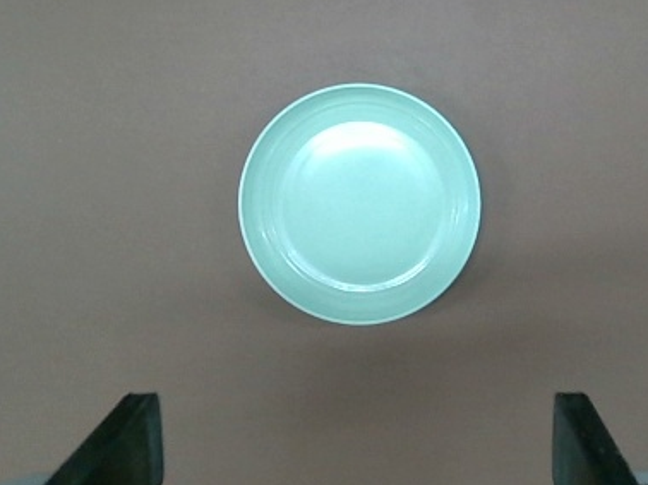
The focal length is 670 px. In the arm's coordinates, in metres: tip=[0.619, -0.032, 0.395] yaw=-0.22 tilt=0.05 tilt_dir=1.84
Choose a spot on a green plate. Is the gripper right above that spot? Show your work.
Green plate: pixel (359, 187)
Going straight down, the gripper lands at: (402, 211)
Offset right in the picture ≈ -0.036 m
Offset up in the picture ≈ 0.021 m
Picture right, in the arm's axes = (cos(yaw), sin(yaw)) = (cos(-0.22), sin(-0.22)) = (0.976, -0.218)
Picture up, in the arm's axes = (-sin(yaw), cos(yaw)) = (0.218, 0.976)
Move = offset right × picture right + offset up × picture up = -0.036 × (0.976, -0.218) + 0.021 × (0.218, 0.976) = (-0.031, 0.028) m
Target = tip + move = (0.619, -0.032) + (-0.031, 0.028) = (0.588, -0.004) m
Length of the move = √((-0.031)² + 0.028²) = 0.042 m
Lined up (within 0.02 m)? 0.042 ≥ 0.02, so no
